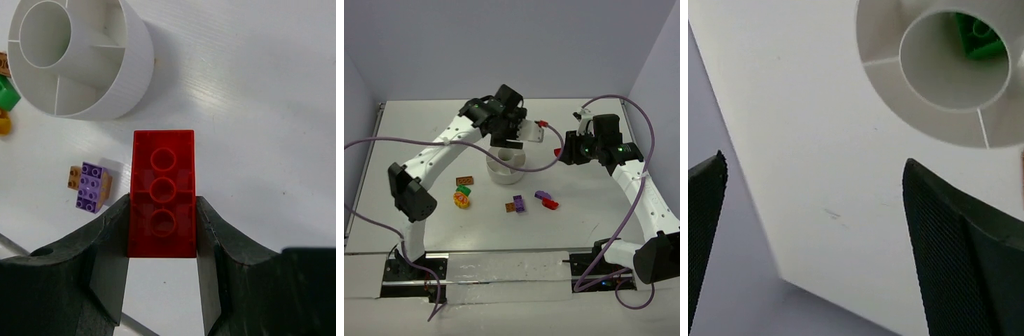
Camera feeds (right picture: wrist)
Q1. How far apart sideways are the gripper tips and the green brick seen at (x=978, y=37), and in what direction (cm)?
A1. The sideways correction needed to align the end effector with the green brick seen at (x=978, y=37) is 10 centimetres right.

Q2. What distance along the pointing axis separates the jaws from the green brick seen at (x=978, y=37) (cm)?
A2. Only counting the approach direction, the green brick seen at (x=978, y=37) is forward of the fingertip plane by 11 centimetres.

